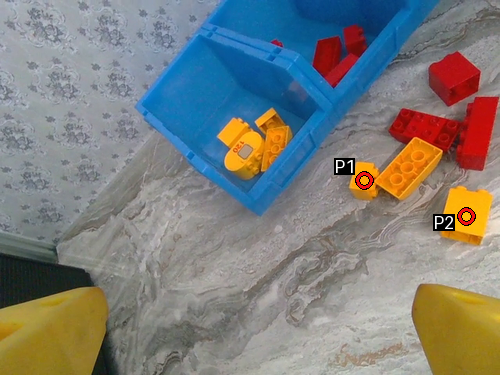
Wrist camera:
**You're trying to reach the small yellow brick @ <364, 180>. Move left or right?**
Right.

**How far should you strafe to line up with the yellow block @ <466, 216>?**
18.0 cm right.

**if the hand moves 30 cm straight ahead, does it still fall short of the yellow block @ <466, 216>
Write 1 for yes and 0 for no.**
0

